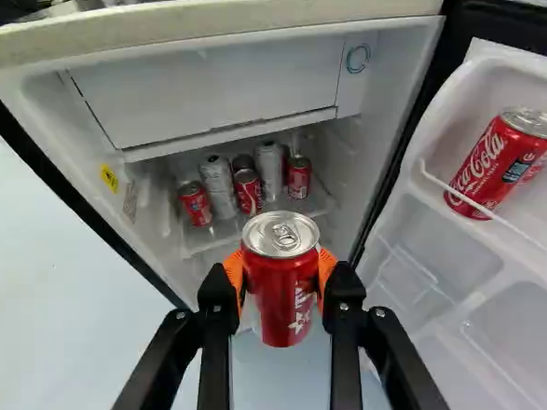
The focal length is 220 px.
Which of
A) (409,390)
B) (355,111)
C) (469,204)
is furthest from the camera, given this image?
(355,111)

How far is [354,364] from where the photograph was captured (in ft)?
0.30

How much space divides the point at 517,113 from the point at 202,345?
0.997 feet

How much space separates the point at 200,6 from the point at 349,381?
255 millimetres

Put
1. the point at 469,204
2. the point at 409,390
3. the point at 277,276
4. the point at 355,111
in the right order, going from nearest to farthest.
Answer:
the point at 409,390
the point at 277,276
the point at 469,204
the point at 355,111

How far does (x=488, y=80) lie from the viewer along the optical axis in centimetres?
20.6

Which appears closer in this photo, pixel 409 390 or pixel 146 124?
pixel 409 390

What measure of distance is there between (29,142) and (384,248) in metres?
0.45

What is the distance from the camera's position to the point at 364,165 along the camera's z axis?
407 millimetres

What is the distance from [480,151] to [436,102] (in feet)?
0.21

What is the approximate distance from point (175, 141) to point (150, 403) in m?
0.30

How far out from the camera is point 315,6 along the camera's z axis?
198 millimetres

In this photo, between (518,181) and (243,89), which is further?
(243,89)

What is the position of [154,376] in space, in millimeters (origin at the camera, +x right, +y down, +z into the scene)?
(-50, 72, 89)

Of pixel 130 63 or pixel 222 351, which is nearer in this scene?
pixel 222 351

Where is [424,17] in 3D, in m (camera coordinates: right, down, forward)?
(0.157, -0.195, 0.231)

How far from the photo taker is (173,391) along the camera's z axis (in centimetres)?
10.1

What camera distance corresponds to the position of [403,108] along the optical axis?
0.983 ft

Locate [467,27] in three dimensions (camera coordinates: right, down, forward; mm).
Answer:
(196, -179, 220)

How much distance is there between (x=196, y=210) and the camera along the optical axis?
1.582 ft

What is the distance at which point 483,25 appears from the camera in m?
0.21

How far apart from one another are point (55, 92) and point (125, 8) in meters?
0.10

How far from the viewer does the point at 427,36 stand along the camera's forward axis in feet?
0.81
